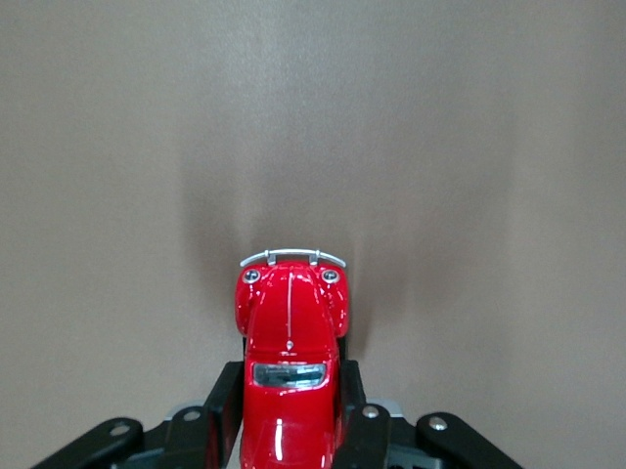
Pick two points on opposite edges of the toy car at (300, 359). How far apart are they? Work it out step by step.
Real span ≈ 3.4 cm
Endpoints: (245, 359), (338, 359)
Span in pixels = 338 - 245 = 93 px
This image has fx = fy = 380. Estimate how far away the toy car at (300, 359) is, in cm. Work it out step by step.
Depth = focal length × real span / span in pixels = 380 × 3.4 / 93 = 13.9 cm
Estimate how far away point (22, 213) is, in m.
0.16
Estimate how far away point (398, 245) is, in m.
0.16
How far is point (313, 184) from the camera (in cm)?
15.7
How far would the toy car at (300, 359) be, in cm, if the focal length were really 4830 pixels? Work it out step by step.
Depth = focal length × real span / span in pixels = 4830 × 3.4 / 93 = 176.6 cm
